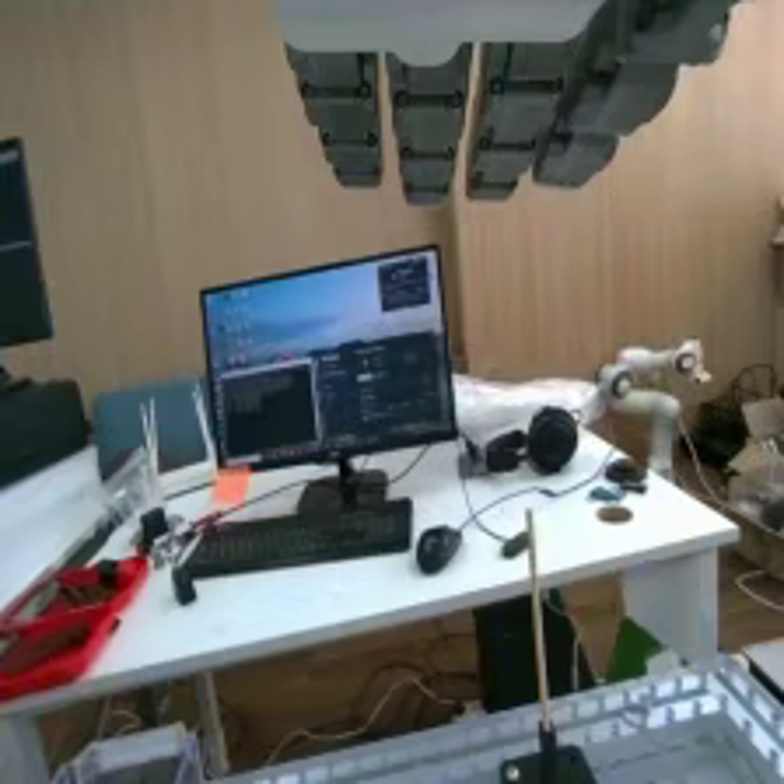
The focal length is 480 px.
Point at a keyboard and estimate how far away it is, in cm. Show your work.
Location: (309, 537)
Opposite edges: (189, 554), (411, 524)
Apparent span = sqrt((411 - 189)^2 + (554 - 524)^2) = 224 px
Physical span ≈ 44.8 cm
Distance from the camera = focal length * physical span / apparent span = 480 * 44.8 / 224 = 96.0 cm
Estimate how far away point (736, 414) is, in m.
2.766
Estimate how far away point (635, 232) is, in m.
2.709
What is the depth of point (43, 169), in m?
2.466
